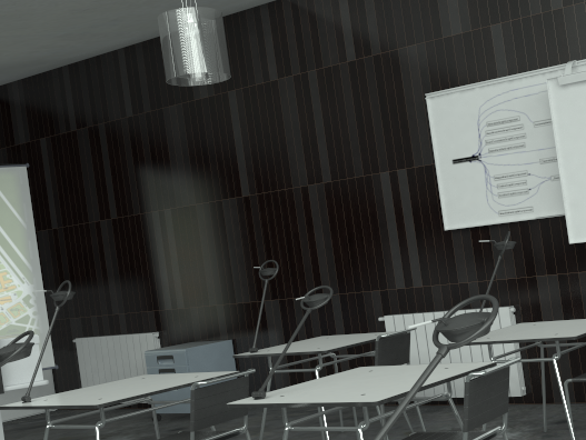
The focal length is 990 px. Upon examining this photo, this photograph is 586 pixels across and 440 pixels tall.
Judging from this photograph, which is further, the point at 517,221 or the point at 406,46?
the point at 406,46

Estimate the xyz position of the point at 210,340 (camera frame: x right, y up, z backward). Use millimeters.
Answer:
(-699, -1035, -8542)

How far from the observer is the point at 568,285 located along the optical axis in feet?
21.2

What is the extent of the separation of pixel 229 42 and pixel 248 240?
1640 millimetres

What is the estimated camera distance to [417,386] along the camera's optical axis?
5.81ft

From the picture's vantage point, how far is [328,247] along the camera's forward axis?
7.69m

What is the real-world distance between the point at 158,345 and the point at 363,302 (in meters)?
2.29

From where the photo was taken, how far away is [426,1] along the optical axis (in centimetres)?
709

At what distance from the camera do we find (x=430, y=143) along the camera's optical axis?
7077 millimetres

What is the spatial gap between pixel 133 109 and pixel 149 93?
235 millimetres

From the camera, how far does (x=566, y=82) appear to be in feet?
20.2

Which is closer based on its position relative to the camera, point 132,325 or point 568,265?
point 568,265

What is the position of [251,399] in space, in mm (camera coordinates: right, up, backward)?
(-155, -686, -3785)

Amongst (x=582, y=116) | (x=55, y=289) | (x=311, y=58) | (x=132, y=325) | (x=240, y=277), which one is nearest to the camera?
(x=582, y=116)

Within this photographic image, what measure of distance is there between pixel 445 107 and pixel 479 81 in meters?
0.31

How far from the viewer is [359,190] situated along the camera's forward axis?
24.6ft

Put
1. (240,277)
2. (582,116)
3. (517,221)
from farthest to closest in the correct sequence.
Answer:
(240,277) > (517,221) > (582,116)

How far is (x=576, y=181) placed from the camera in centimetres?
615

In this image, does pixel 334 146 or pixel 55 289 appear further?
pixel 55 289

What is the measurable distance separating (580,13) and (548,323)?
2187mm

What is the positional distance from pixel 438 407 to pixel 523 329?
194cm

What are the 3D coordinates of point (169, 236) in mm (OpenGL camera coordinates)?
(-1070, -143, -8778)

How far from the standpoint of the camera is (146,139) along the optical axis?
8.91 m
